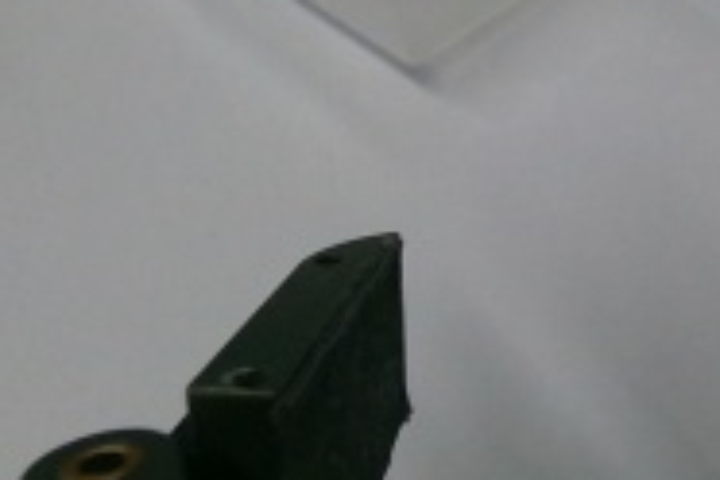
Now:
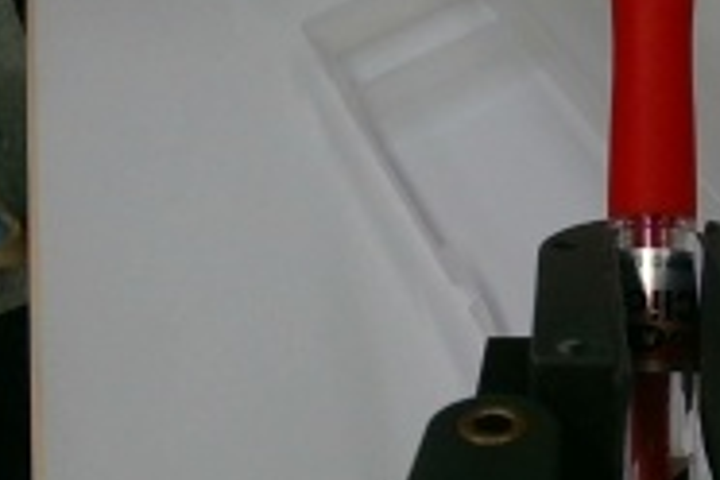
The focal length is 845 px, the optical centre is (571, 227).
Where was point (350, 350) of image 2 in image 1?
[64, 17]
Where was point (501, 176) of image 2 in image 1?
out of view
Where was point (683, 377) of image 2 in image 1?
on the gripper
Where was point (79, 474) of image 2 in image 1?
out of view
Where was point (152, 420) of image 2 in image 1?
out of view
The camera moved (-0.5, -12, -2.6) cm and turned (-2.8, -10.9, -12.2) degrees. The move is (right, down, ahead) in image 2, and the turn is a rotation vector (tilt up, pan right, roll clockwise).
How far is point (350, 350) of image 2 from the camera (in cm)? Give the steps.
Match in image 1: (64, 17)
Lens distortion: small
With the camera's turn undone = (64, 17) rotated by (2.8, 10.9, 12.2) degrees = (310, -87)
Parallax in y = -87 - 350 = -437 px
Pixels from centre = -87 - 227 = -314 px
Depth = (focal length × move down - pixels from centre × move ahead) / parallax = (845 × (-12) - (-314) × (-2.6)) / (-437) = (-10140 - 816.4) / (-437) = -10956.4 / (-437) = 25.1 cm
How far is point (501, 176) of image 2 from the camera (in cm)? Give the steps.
Match in image 1: out of view, so can't triangulate
Depth by eye ≈ 28.0 cm
